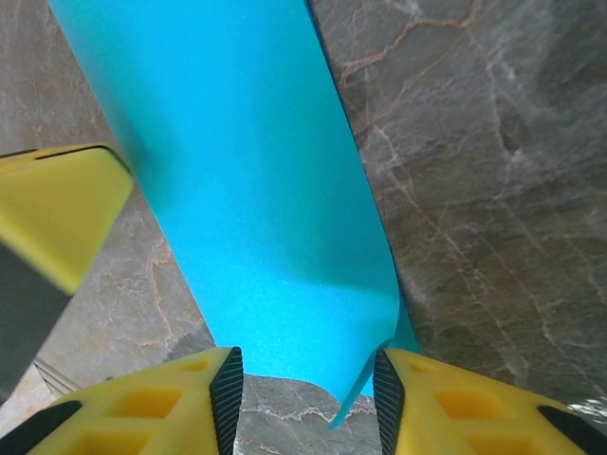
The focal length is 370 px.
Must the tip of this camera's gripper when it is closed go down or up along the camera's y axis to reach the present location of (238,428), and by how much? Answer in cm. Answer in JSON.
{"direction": "down", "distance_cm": 7.0}

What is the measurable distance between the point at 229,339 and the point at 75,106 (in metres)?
0.11

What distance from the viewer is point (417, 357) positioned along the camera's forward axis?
0.268 ft

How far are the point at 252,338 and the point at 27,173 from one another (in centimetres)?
8.8

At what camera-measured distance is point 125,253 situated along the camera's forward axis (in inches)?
7.09

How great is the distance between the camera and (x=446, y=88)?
64mm

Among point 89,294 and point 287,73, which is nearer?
point 287,73

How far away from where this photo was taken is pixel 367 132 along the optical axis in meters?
0.08

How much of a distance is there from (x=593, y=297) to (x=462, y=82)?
4.4 centimetres

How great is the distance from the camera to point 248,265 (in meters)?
0.12

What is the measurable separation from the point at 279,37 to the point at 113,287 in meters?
0.19

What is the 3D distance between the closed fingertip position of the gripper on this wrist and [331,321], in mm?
18

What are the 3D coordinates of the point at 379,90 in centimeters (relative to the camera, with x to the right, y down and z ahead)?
(1.4, -2.6, 7.2)

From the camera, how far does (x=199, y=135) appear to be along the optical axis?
107 mm

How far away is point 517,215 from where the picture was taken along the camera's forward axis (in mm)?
66

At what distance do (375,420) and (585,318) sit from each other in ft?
0.24

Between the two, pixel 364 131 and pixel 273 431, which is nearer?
pixel 364 131

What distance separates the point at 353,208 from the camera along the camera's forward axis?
0.283 feet

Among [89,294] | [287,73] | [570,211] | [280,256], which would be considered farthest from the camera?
[89,294]

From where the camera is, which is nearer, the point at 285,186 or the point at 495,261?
the point at 495,261

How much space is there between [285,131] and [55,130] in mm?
140

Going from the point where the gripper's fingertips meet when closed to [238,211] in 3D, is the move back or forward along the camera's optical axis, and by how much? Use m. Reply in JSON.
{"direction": "forward", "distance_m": 0.018}

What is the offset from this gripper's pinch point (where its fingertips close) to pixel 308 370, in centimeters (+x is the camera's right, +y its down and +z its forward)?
(0.0, 1.5, 3.3)

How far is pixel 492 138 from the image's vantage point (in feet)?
0.21

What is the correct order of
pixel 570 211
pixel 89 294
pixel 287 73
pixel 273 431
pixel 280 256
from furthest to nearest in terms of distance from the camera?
pixel 89 294
pixel 273 431
pixel 280 256
pixel 287 73
pixel 570 211

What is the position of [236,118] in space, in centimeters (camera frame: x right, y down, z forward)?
(-1.8, -2.7, 9.6)

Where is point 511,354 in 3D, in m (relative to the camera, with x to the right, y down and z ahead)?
(0.043, 0.028, 0.078)
